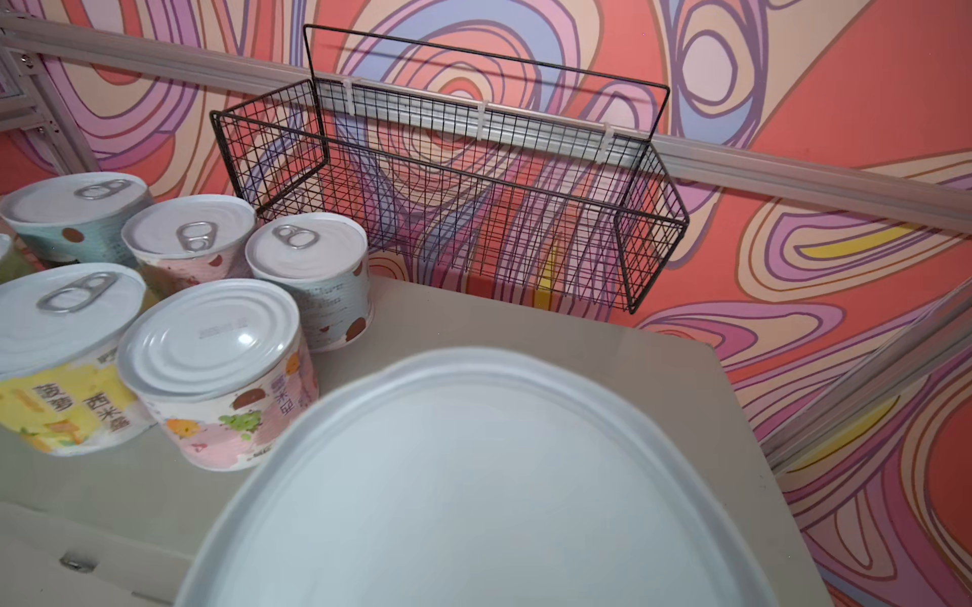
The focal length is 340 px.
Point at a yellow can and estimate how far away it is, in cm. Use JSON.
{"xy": [69, 405], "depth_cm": 16.2}
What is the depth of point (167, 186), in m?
0.553
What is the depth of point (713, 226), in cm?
42.2
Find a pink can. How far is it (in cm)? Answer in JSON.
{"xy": [187, 236], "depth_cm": 22.4}
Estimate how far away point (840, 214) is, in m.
0.383
